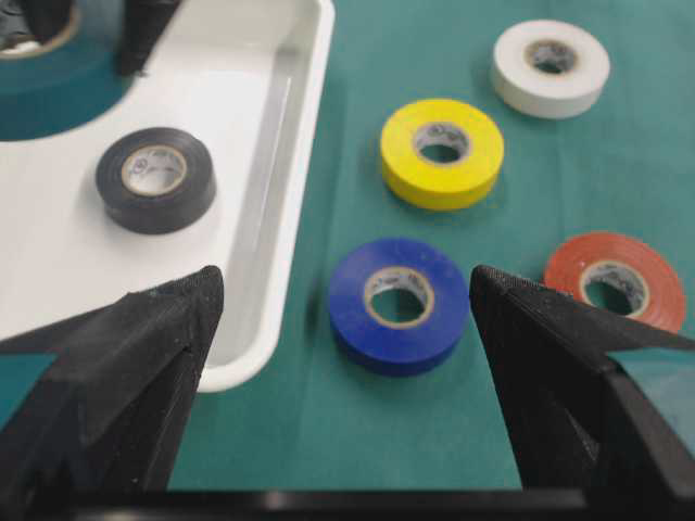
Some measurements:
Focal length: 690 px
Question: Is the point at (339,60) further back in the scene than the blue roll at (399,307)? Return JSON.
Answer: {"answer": true}

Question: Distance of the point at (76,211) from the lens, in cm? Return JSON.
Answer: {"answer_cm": 40.7}

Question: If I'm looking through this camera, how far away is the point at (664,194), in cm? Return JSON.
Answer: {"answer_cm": 42.2}

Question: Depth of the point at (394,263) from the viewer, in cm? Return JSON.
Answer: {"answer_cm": 37.3}

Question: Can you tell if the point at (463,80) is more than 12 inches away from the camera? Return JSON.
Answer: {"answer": true}

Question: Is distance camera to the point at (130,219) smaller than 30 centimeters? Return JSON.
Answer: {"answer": false}

